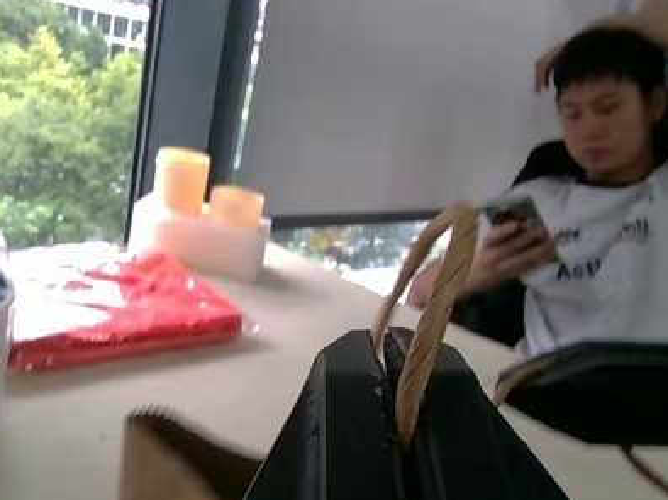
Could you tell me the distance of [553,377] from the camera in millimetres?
165

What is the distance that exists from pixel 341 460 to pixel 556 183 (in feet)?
3.277

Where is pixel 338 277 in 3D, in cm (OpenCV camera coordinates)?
(0.4, 3.4, 83.6)

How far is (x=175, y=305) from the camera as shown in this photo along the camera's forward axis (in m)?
0.573

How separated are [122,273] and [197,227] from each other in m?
0.131

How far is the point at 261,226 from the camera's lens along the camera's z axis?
0.765 m

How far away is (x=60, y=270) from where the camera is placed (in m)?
0.575

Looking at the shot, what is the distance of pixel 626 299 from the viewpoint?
94.7 centimetres

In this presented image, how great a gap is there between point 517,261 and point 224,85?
0.516 m

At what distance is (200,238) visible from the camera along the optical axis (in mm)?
720

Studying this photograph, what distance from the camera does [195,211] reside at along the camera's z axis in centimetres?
73.4

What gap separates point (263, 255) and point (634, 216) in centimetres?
53.4

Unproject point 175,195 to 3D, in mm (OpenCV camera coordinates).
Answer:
(-173, -59, 726)

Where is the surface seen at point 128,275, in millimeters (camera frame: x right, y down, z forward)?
(-188, 23, 601)

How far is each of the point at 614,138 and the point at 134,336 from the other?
0.723 m

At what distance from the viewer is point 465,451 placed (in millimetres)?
65

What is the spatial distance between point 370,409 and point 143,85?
43.55 inches

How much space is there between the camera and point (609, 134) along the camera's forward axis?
37.07 inches
